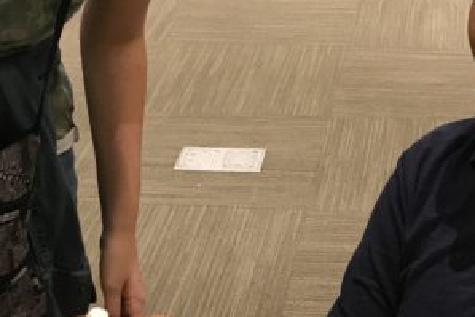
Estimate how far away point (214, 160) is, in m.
3.45
